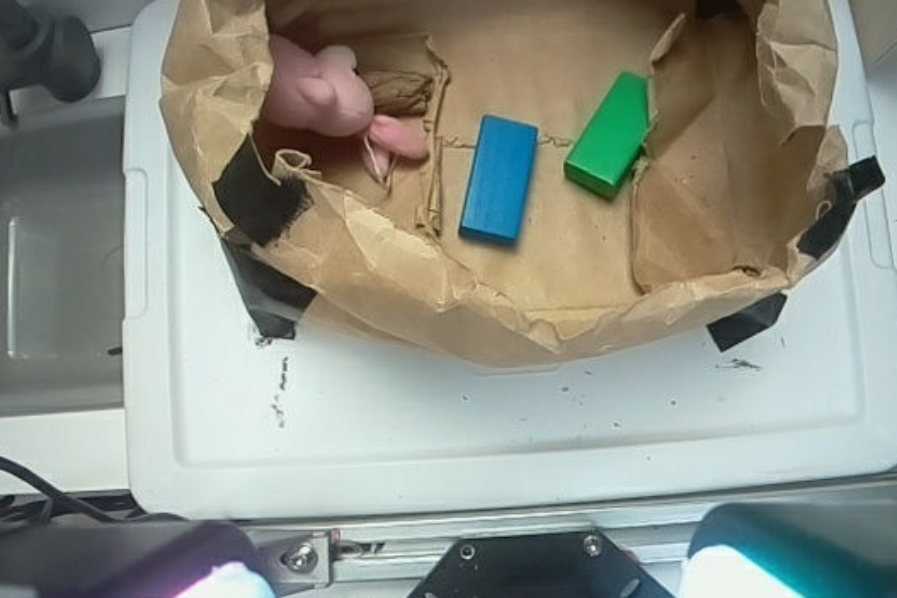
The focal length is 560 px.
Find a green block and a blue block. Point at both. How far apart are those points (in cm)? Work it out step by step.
Green block: pixel (606, 150), depth ~ 28.1 cm
Blue block: pixel (499, 179), depth ~ 28.2 cm
Offset in the image plane ~ 5.6 cm
Depth offset = 28.2 - 28.1 = 0.1 cm
Total distance = sqrt(offset in the image plane**2 + depth offset**2) = sqrt(5.6**2 + 0.1**2) = 5.6 cm
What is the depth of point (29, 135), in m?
0.33
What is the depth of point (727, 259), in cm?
28.8
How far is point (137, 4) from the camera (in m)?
0.31
